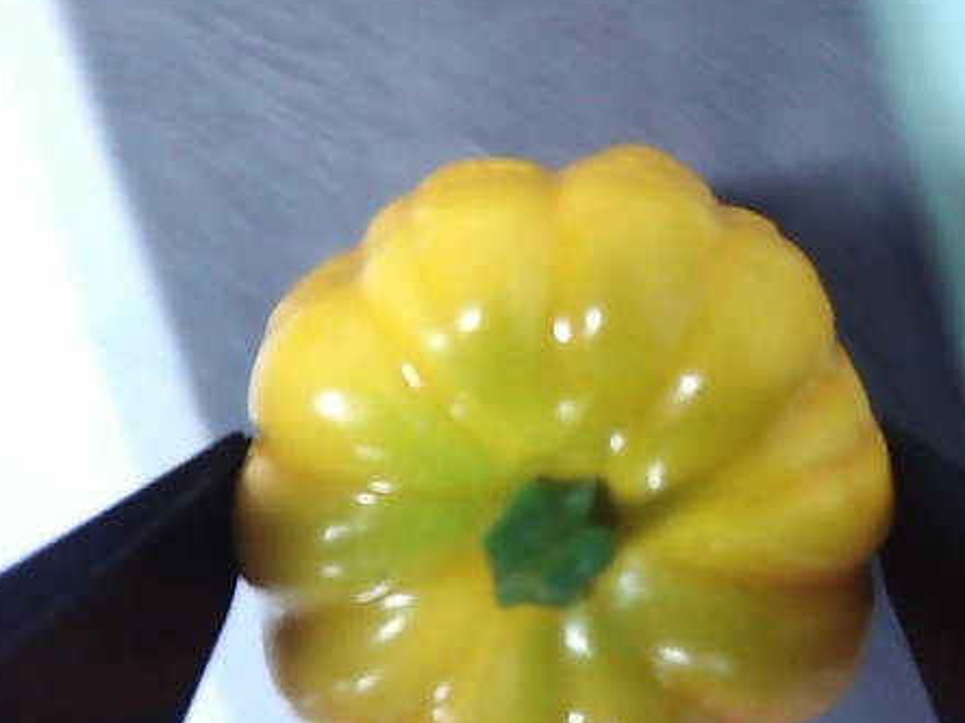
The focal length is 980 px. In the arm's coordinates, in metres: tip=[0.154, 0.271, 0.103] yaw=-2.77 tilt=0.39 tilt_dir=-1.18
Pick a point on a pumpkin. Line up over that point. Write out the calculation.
Pumpkin: at (566, 450)
Spot straight below the gripper: (566, 461)
Offset right in the picture: about -0.001 m
Offset up in the picture: about 0.008 m
Picture right, in the arm's axes = (cos(yaw), sin(yaw)) = (cos(-2.77), sin(-2.77)) = (-0.932, -0.363)
Picture up, in the arm's axes = (-sin(yaw), cos(yaw)) = (0.363, -0.932)
Move = offset right * picture right + offset up * picture up = -0.001 * (-0.932, -0.363) + 0.008 * (0.363, -0.932) = (0.004, -0.007) m
New position = tip + move = (0.154, 0.271) + (0.004, -0.007) = (0.158, 0.264) m
Length of the move = sqrt(0.004^2 + (-0.007)^2) = 0.008 m
Already lined up (within 0.02 m)? 0.008 < 0.02, so yes
